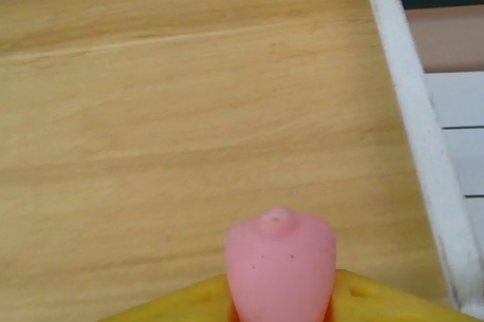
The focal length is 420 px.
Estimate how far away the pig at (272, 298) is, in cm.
7.8
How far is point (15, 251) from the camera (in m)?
0.16
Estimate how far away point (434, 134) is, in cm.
13.7
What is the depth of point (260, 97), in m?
0.18
